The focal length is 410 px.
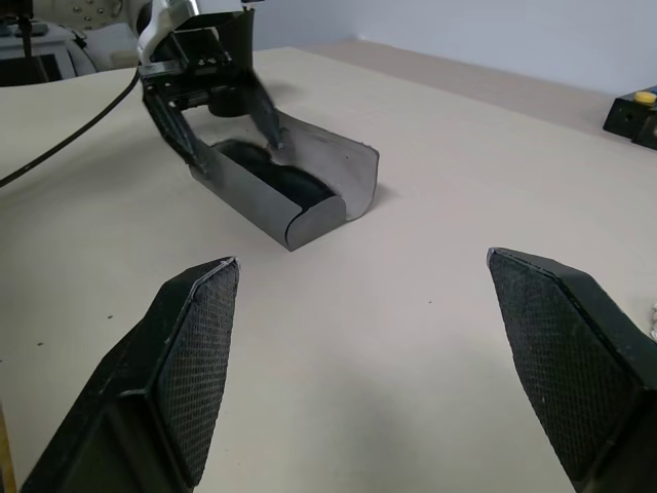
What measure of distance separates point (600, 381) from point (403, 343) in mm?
151

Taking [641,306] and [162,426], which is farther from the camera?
[641,306]

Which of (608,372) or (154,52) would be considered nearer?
(608,372)

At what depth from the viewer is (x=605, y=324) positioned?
0.06 metres

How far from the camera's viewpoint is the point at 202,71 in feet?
1.04

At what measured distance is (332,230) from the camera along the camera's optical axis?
11.89 inches

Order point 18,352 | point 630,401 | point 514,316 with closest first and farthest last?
point 630,401, point 514,316, point 18,352

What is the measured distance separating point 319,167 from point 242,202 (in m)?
0.08

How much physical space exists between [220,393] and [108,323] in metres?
0.18

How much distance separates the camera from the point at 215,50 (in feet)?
1.04

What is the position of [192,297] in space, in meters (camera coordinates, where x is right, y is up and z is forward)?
(-0.023, -0.009, 0.071)

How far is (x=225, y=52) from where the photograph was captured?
1.065ft

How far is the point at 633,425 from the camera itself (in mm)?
56

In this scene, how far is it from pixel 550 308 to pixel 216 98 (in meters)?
0.33

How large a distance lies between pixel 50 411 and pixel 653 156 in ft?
1.80

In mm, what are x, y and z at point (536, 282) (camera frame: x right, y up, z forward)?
(42, -7, 78)

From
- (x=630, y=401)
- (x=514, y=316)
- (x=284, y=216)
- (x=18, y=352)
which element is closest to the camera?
(x=630, y=401)

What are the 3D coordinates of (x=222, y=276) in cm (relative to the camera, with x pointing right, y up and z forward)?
(-2.2, -0.7, 8.7)

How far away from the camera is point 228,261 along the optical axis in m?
0.10

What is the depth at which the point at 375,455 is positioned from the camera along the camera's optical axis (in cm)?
16.2

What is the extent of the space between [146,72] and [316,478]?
0.29 m

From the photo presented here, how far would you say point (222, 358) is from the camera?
0.09 metres
